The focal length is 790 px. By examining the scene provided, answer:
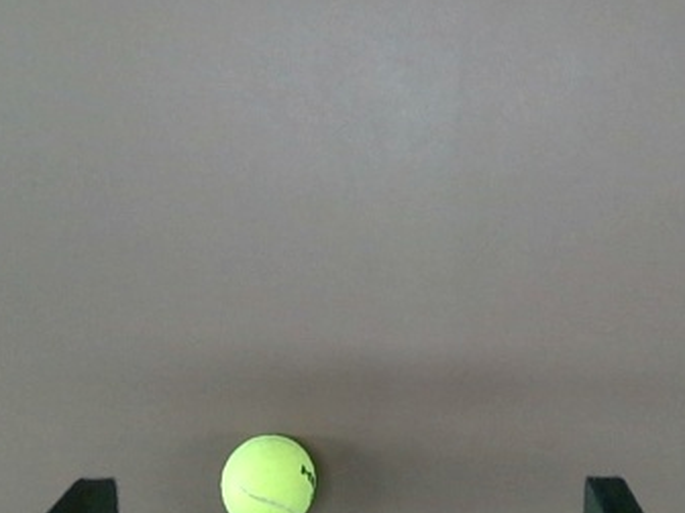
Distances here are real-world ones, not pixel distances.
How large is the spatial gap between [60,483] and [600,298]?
1.389ft

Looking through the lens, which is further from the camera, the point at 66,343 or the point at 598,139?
the point at 66,343

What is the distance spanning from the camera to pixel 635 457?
57.6cm

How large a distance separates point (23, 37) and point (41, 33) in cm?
1.4

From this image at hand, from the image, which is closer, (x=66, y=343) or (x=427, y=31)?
(x=427, y=31)

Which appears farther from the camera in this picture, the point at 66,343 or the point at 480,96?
the point at 66,343

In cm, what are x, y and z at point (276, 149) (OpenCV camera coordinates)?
(-4.8, -8.0, 58.6)

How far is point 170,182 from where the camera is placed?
1.953ft

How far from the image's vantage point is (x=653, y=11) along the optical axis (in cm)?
55.1

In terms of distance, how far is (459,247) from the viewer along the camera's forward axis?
1.897ft

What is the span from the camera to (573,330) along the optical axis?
0.575 meters

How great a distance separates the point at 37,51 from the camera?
0.598m

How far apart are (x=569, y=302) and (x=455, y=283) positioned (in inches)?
3.34

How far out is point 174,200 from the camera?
23.46 inches

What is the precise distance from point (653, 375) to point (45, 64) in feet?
1.662

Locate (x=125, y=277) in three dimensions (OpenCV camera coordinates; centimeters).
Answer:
(-16.0, 1.5, 60.4)

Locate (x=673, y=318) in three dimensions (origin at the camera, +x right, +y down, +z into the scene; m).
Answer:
(0.243, 0.046, 0.567)

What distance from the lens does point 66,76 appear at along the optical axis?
0.597m

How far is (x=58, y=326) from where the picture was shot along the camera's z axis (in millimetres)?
611

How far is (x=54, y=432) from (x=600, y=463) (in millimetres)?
406

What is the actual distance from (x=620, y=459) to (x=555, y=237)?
170 mm
